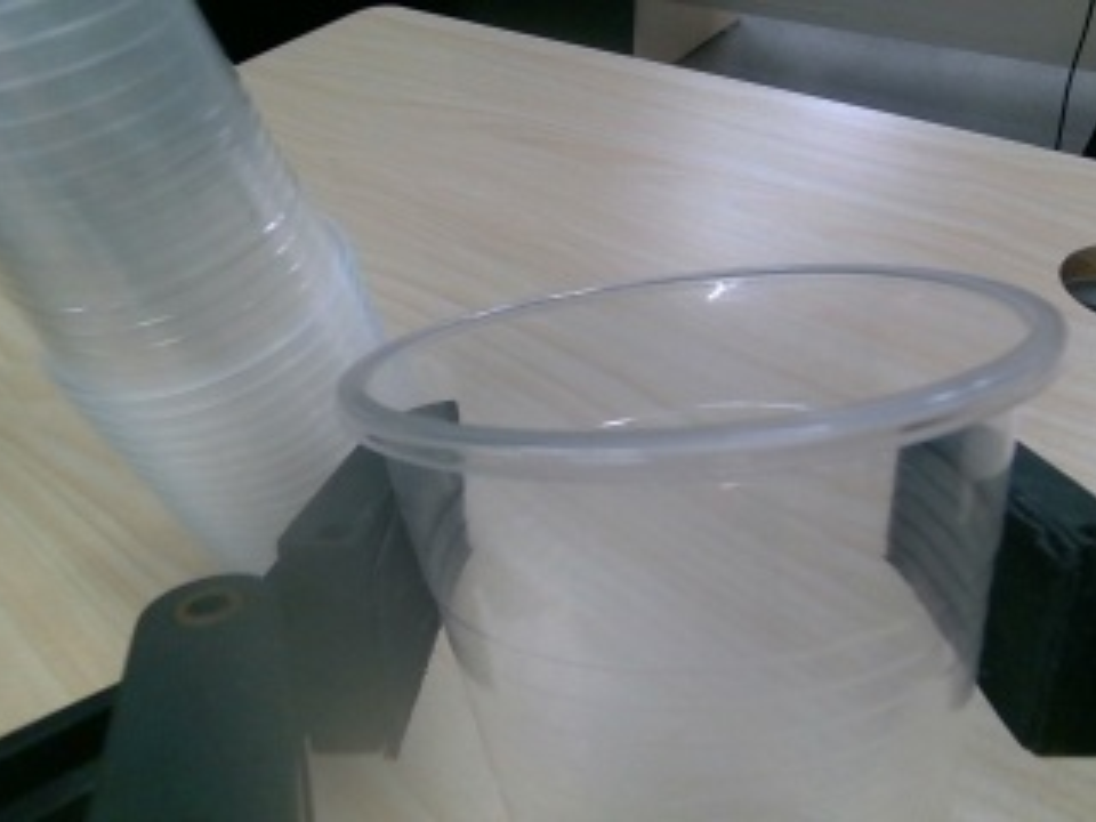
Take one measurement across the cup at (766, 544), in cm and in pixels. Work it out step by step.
Real size ≈ 5.7 cm
Opposite edges: (416, 544), (994, 544)
Apparent size = 994 - 416 = 578 px
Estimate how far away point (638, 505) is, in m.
0.061
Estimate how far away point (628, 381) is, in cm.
14.2
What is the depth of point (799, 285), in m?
0.126
